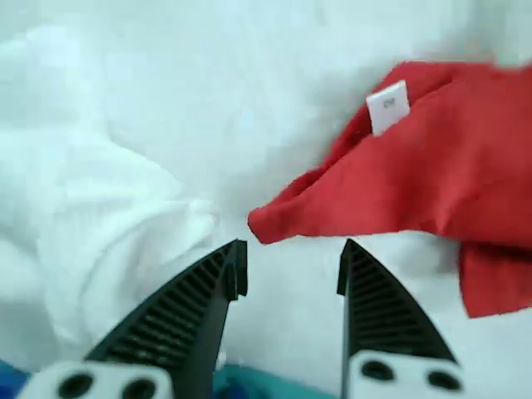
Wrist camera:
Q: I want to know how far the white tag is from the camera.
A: I'd say 14.9 centimetres.
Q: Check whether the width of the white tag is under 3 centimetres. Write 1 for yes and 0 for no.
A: 1
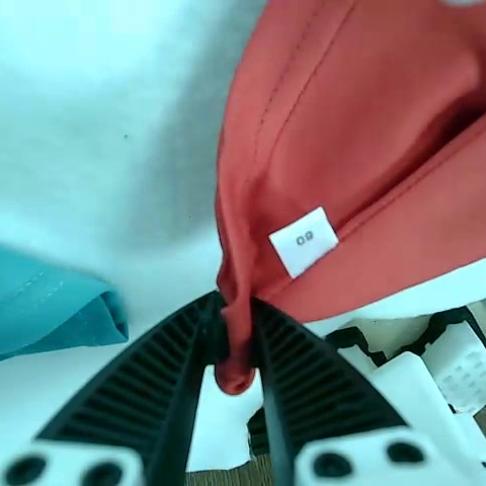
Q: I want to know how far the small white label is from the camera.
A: I'd say 15.2 centimetres.
